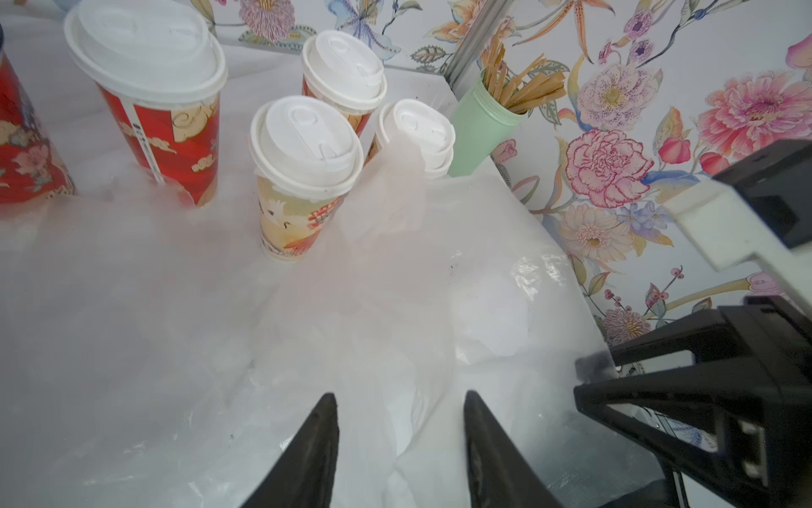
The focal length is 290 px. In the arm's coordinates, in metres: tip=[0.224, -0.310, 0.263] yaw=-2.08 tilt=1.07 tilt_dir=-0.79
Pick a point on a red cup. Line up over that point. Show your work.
Red cup: pixel (162, 132)
Going straight down, the gripper lands at: (289, 421)
Error right in the picture ≈ -0.149 m
Error up in the picture ≈ 0.181 m
Picture right, in the arm's axes = (cos(yaw), sin(yaw)) = (cos(-2.08), sin(-2.08)) = (-0.487, -0.873)
Picture up, in the arm's axes = (-sin(yaw), cos(yaw)) = (0.873, -0.487)
Move = error right * picture right + error up * picture up = -0.149 * (-0.487, -0.873) + 0.181 * (0.873, -0.487) = (0.231, 0.042) m
Goal = tip + move = (0.224, -0.310) + (0.231, 0.042) = (0.455, -0.268) m
Distance to move = sqrt(0.231^2 + 0.042^2) = 0.235 m
Lined up before the move (within 0.02 m)? 0.235 >= 0.02, so no
